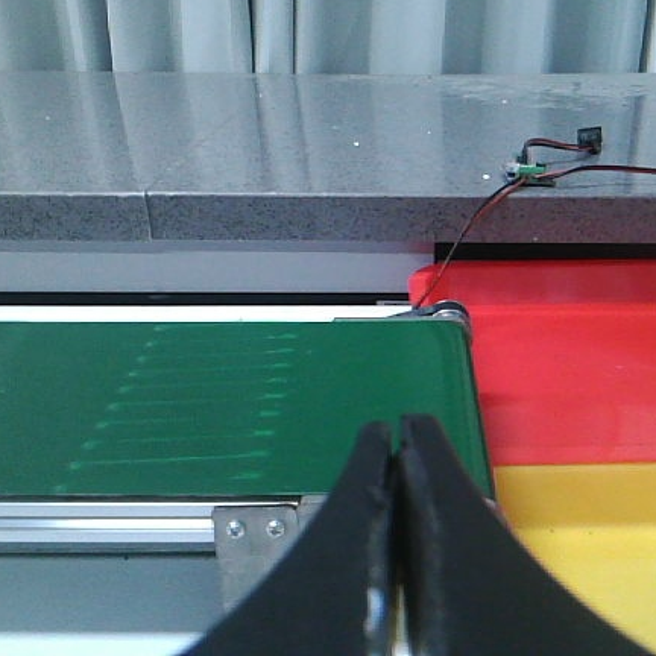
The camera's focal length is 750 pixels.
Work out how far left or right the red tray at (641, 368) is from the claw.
162 millimeters to the right
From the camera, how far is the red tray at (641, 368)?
~505 millimeters
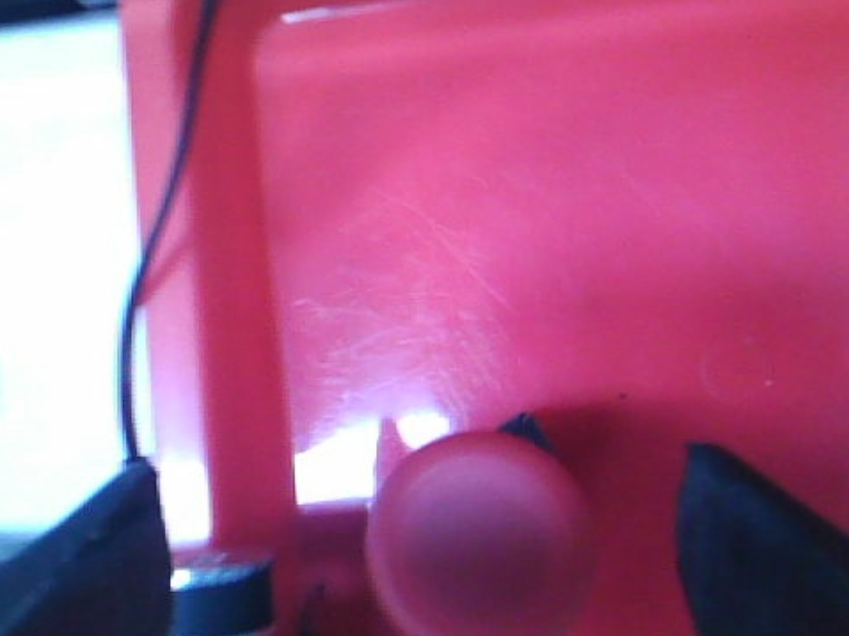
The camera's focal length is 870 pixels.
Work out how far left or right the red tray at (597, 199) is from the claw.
42 millimeters to the right
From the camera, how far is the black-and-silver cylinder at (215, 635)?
~150 millimeters
